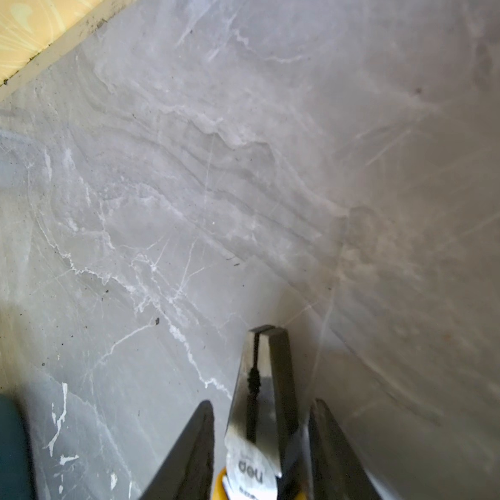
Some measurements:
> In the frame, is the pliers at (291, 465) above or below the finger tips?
In the frame, the pliers at (291, 465) is below the finger tips.
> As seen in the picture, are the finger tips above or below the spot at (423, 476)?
The finger tips appear above the spot at (423, 476) in the picture.
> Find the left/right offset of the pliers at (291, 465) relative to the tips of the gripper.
That's 0.011 metres to the right.
